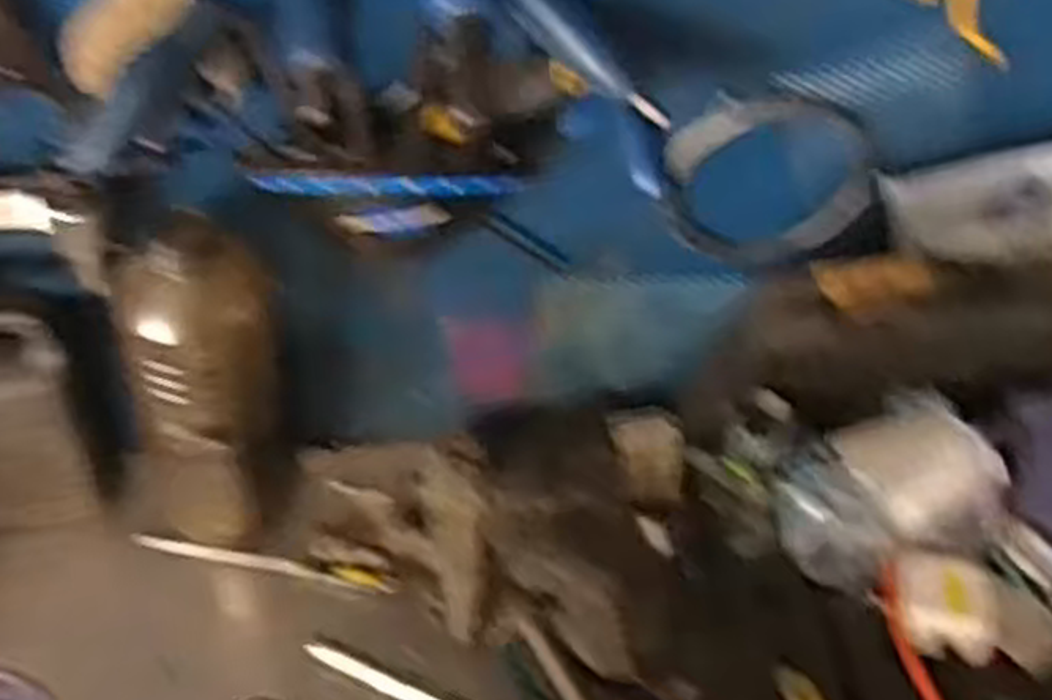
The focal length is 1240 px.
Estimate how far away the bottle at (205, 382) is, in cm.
69.3
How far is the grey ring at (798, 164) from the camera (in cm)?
68.3
